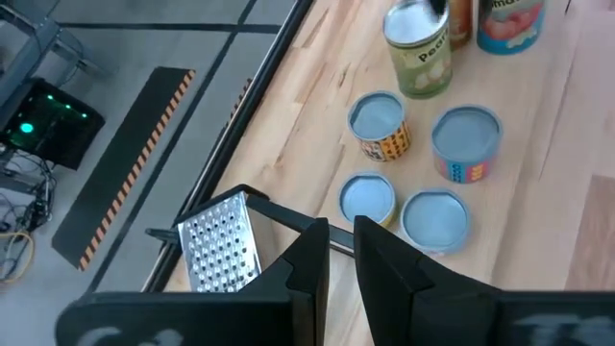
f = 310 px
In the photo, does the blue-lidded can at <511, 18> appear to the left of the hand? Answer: no
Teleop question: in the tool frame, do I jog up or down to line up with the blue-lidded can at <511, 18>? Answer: up
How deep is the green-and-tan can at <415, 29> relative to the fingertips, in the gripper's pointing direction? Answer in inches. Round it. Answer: ~10 inches
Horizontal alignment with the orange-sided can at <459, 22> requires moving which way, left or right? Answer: right
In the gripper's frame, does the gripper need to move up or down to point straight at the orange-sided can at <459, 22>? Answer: up
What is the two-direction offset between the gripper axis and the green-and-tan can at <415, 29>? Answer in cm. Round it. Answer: 10 centimetres to the right; 9 centimetres up
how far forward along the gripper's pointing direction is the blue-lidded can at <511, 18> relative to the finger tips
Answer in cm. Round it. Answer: ~27 centimetres
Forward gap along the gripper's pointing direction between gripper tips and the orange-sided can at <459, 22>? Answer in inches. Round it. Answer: ~13 inches
